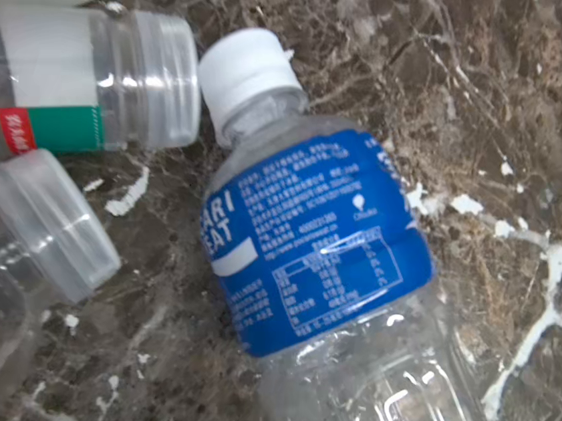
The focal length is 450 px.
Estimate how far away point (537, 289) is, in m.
0.203
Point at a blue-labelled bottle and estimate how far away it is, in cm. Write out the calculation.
Pixel: (311, 234)
Edge pixels: (255, 356), (437, 288)
Apparent span = sqrt((437 - 255)**2 + (356 - 288)**2) = 194 px
Real span ~ 5.4 cm
Distance = focal length * real span / apparent span = 450 * 5.4 / 194 = 12.5 cm
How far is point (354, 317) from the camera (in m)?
0.115
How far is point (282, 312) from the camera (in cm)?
11.8
